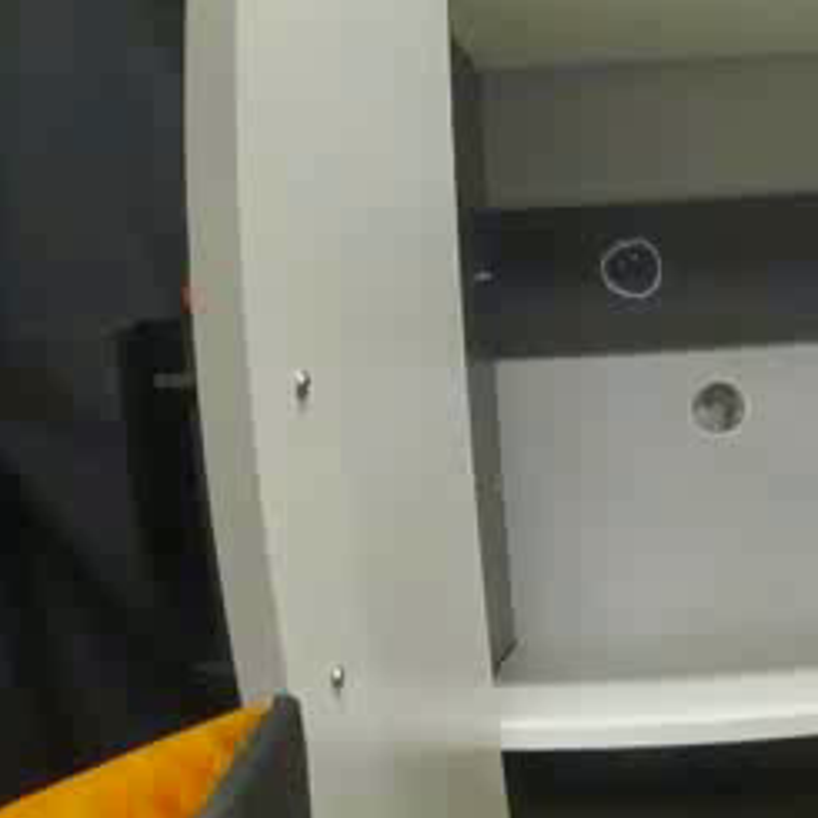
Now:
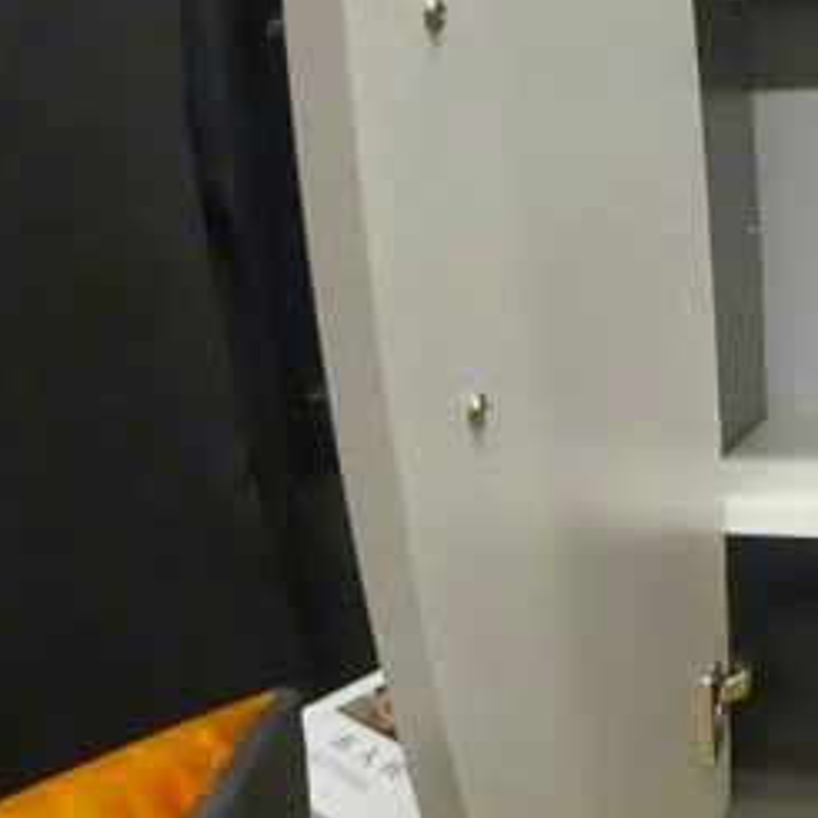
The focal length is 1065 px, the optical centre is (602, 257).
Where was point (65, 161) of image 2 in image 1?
out of view
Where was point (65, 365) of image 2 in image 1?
out of view
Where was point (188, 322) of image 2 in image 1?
out of view
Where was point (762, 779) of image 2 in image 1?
out of view
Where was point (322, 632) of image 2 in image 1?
out of view
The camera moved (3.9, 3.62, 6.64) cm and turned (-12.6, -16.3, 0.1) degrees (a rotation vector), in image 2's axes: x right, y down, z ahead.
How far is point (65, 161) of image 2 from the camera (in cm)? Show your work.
Same point in image 1: out of view, so can't triangulate
Depth by eye ≈ 89.3 cm
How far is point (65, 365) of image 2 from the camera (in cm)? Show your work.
Same point in image 1: out of view, so can't triangulate
Depth by eye ≈ 90.0 cm
